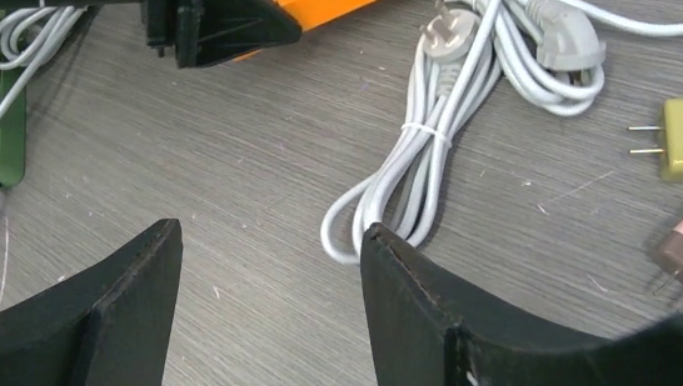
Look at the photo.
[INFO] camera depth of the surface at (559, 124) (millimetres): 339
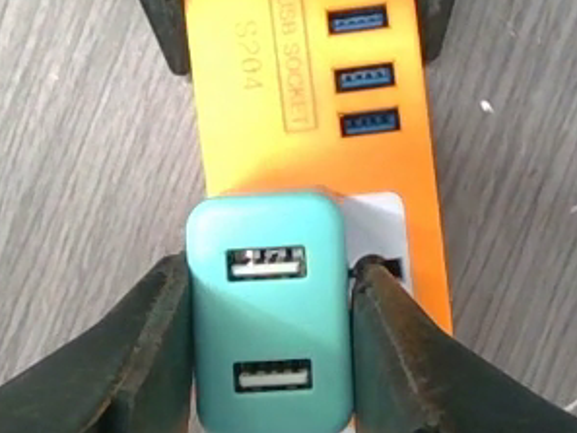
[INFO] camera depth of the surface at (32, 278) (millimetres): 213
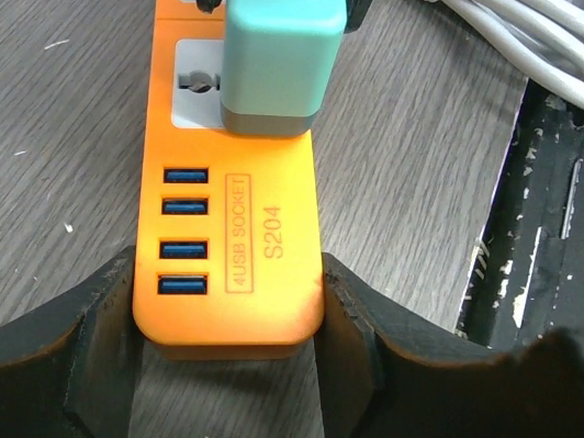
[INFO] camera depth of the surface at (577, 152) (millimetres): 205
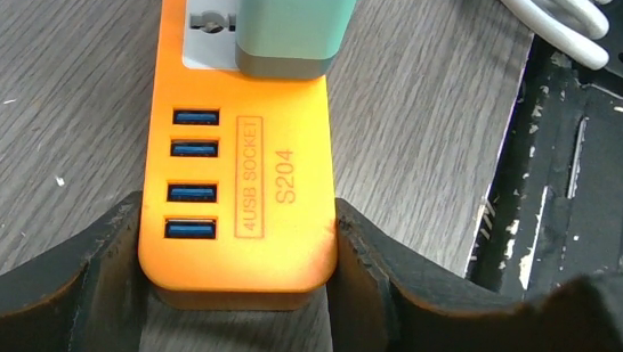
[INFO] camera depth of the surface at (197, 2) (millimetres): 137
